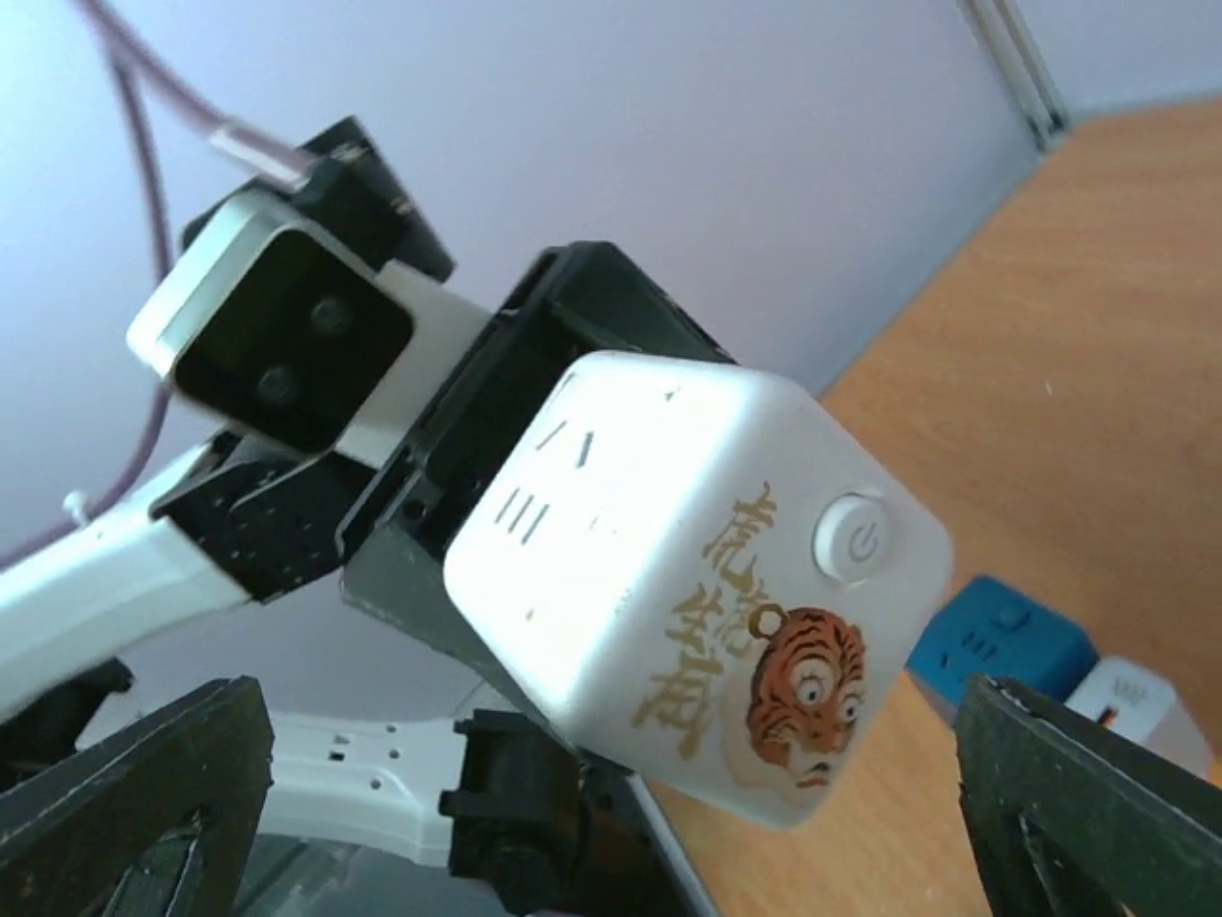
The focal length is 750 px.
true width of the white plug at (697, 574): 0.07m.
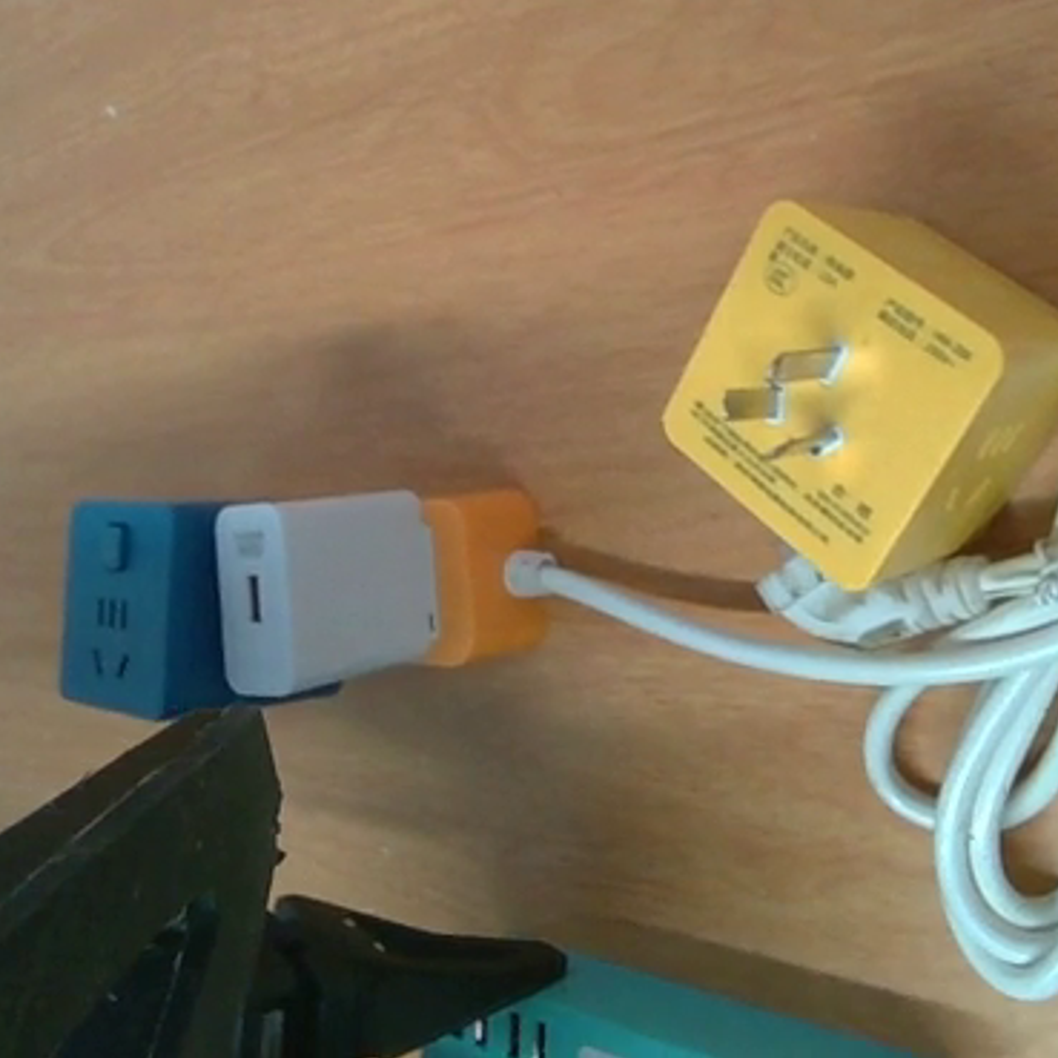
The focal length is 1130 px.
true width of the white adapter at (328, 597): 0.06m.
